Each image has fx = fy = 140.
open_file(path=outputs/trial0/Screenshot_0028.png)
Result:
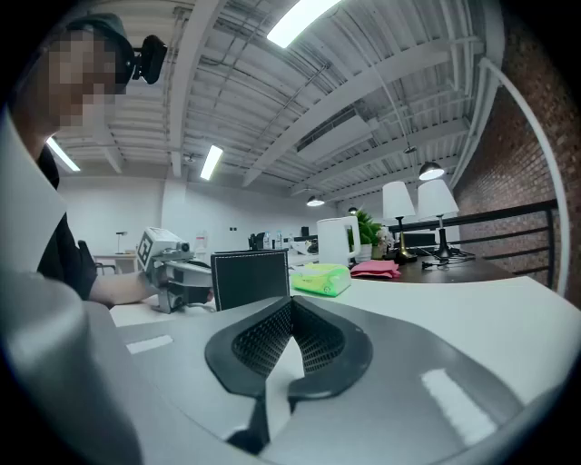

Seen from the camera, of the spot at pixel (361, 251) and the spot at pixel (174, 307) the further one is the spot at pixel (361, 251).
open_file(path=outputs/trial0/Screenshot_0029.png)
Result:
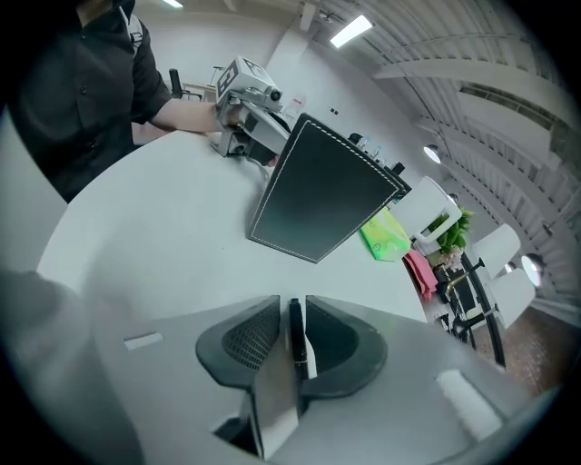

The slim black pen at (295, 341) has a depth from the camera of 0.1 m.
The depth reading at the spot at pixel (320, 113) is 2.7 m.
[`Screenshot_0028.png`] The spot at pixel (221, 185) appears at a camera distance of 3.6 m.
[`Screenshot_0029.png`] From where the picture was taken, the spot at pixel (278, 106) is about 0.2 m away.
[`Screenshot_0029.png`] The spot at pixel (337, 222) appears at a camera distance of 0.1 m.
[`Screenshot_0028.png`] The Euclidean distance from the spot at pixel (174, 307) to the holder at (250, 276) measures 0.2 m.
